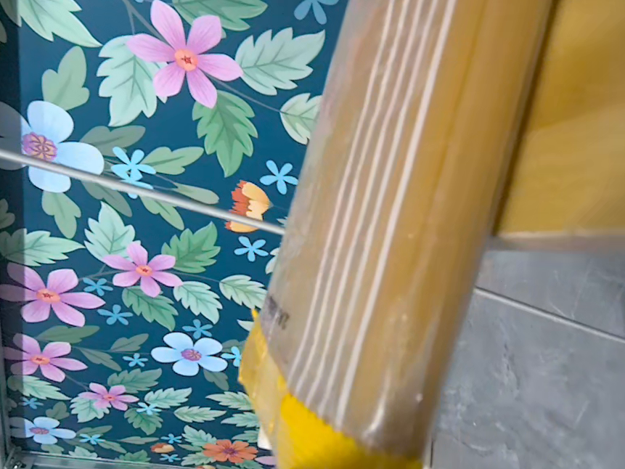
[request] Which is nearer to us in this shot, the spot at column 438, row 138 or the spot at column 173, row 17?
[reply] The spot at column 438, row 138.
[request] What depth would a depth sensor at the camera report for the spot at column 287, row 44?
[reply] 14.1 in.
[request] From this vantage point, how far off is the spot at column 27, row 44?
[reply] 14.6 in.
